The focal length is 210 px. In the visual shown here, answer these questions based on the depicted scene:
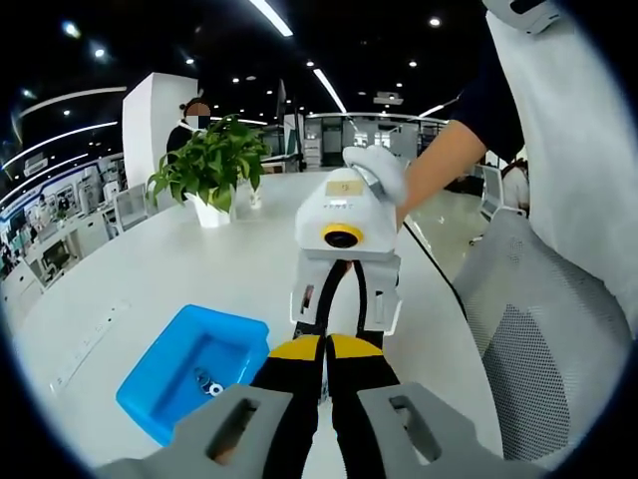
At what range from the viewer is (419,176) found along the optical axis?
0.727ft

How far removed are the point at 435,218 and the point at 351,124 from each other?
12.037ft

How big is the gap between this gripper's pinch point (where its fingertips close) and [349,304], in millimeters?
188

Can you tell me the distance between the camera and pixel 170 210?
899mm

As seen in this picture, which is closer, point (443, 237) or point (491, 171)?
point (491, 171)

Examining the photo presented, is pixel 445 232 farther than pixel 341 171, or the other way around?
pixel 445 232

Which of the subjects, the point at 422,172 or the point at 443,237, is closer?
the point at 422,172

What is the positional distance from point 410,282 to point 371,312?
0.209m

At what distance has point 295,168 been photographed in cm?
224.6

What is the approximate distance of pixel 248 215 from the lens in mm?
705

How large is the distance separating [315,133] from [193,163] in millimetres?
5500

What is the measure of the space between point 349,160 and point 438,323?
24.2 centimetres

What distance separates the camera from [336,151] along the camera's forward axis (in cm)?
540.9

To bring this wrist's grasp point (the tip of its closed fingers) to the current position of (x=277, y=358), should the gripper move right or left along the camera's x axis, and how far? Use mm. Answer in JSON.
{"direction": "left", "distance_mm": 23}

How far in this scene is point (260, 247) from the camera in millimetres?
474

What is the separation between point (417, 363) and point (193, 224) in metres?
0.763

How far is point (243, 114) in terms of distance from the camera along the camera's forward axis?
4532mm

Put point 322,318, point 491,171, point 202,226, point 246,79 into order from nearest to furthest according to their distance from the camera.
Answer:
point 322,318 < point 202,226 < point 491,171 < point 246,79

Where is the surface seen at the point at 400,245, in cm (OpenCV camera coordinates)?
(17.5, 1.3, 45.6)

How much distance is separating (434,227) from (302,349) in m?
2.974

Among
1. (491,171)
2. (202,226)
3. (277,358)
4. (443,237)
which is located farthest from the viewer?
(443,237)

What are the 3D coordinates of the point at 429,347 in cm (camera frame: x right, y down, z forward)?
(13.0, 13.2, 21.0)

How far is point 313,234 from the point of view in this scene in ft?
0.472

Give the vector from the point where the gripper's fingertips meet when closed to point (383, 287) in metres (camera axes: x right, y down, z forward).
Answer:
(0.045, -0.020, 0.047)

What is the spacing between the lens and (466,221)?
2779 mm

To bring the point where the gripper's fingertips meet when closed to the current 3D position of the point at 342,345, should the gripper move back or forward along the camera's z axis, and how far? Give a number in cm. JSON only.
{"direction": "back", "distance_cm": 2.1}

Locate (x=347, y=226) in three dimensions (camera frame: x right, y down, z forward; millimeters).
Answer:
(15, -9, 130)
